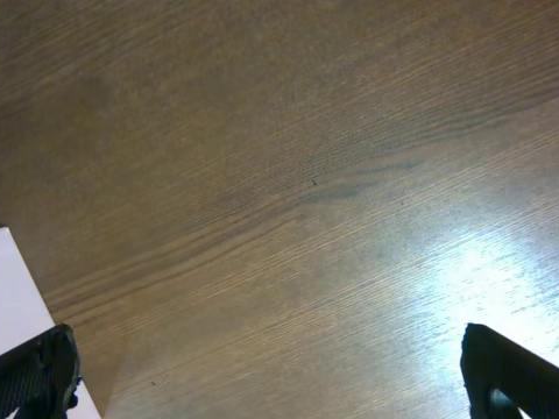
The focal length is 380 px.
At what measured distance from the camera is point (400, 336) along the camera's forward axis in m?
0.32

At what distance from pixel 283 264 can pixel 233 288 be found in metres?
0.04

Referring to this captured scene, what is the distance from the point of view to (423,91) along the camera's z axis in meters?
0.29

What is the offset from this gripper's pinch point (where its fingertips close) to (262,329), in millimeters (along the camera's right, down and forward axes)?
(-9, 65, 218)

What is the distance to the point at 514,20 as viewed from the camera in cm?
28.7

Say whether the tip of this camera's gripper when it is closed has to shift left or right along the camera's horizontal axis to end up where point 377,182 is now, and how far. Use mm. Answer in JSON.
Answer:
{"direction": "right", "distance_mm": 82}

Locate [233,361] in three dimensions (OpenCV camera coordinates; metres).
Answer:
(-0.039, 0.127, 0.315)

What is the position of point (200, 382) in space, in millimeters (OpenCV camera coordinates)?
(-67, 147, 316)

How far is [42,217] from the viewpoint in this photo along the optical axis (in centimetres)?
28.9

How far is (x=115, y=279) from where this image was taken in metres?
0.30

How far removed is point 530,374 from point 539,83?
297 millimetres

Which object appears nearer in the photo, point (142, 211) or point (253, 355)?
point (142, 211)

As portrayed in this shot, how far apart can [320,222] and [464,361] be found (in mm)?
207

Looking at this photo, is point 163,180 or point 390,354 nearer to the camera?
point 163,180

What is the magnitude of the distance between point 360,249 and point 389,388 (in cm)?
12.6

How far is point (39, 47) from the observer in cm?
27.0

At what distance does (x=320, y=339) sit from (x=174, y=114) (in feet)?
0.71

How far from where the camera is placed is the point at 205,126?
286 millimetres

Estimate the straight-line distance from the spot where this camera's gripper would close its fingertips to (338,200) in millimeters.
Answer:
215

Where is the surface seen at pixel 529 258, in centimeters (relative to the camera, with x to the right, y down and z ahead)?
(20.3, 4.0, 31.6)

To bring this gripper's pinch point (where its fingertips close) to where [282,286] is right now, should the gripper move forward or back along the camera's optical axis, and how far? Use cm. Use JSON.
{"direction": "forward", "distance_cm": 21.3}

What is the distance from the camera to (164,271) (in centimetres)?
30.0

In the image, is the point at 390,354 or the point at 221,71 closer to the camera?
the point at 221,71

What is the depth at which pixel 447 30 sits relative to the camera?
0.29 meters

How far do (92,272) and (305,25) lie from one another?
0.25 m
